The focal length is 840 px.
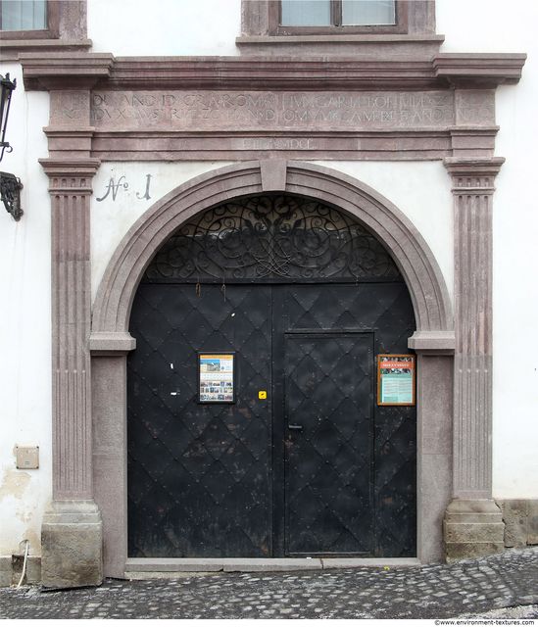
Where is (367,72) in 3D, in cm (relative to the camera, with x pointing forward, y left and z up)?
(689, -81, 199)

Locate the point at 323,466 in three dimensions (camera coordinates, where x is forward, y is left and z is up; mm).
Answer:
(7238, -475, -1327)

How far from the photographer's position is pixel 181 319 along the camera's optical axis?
725 centimetres

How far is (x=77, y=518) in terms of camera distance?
6.85 meters

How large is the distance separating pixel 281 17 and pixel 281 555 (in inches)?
182

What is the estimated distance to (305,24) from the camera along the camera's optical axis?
711cm

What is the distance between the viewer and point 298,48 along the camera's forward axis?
6.97m

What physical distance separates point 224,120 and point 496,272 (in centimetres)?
259

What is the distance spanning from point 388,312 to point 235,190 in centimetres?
168

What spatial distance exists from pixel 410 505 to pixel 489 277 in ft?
6.77

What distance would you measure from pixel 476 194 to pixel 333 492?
2.81 m

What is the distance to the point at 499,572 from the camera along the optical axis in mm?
6453

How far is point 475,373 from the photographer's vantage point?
6.92 meters

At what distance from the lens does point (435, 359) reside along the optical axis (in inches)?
275

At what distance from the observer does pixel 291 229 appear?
285 inches

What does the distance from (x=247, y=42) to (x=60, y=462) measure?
12.4 feet

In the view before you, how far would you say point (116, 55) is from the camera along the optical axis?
6.93 metres

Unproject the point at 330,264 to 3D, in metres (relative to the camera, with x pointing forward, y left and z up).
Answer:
(7.26, -0.54, 0.43)
